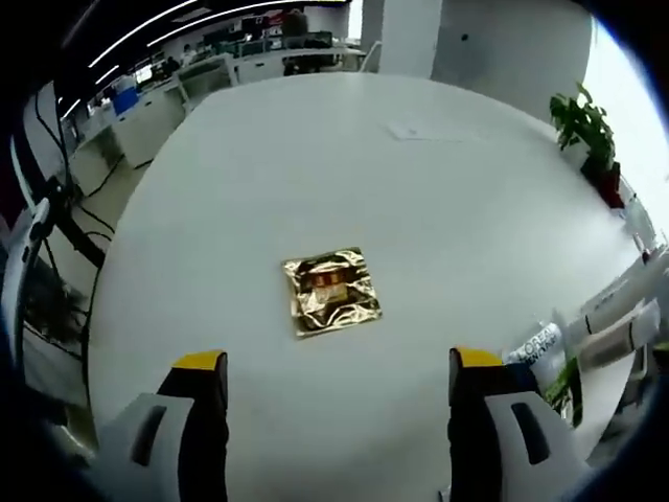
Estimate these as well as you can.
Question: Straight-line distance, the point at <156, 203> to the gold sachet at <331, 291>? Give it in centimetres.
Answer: 27.5 centimeters

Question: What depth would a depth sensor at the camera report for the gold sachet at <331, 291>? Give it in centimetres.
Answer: 16.5 centimeters

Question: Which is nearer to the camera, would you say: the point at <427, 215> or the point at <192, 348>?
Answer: the point at <192, 348>

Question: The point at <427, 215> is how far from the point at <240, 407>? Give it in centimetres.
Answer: 23.4 centimeters

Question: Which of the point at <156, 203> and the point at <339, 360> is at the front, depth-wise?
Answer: the point at <339, 360>

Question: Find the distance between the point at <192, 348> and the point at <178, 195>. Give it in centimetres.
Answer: 20.6 centimeters

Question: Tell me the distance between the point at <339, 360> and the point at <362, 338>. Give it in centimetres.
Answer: 2.2 centimeters

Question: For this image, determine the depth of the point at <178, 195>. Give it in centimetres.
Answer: 23.2 centimeters

